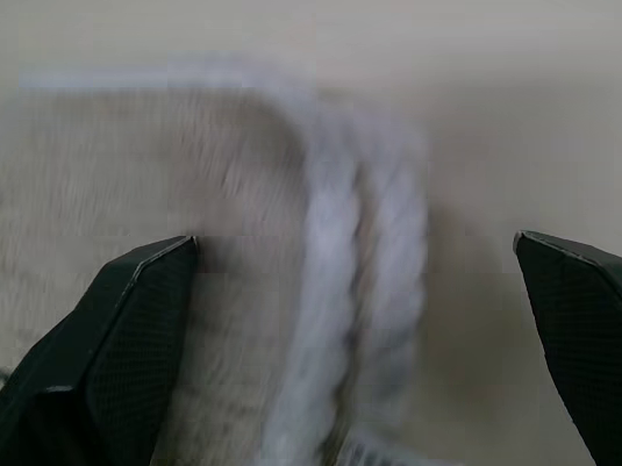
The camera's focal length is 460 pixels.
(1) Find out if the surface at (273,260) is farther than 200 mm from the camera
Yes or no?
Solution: No
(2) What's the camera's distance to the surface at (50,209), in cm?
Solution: 11.5
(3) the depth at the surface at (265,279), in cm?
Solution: 9.3
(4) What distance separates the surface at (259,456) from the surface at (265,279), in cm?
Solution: 3.2
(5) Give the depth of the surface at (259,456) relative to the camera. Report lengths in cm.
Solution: 7.8
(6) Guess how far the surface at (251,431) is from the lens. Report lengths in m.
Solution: 0.082
